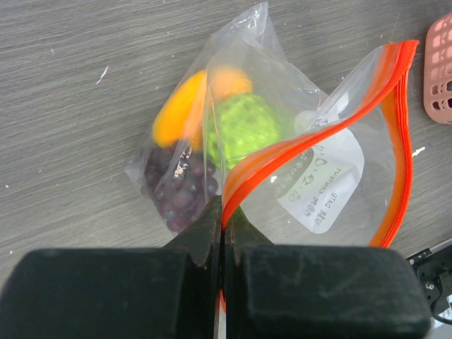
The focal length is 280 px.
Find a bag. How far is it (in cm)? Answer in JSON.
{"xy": [316, 166], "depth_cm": 37.1}
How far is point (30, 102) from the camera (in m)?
0.30
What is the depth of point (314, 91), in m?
0.36
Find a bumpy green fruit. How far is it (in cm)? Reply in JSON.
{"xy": [248, 126], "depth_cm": 29.1}
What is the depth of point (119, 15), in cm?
31.1
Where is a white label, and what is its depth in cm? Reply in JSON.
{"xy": [318, 197], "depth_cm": 37.6}
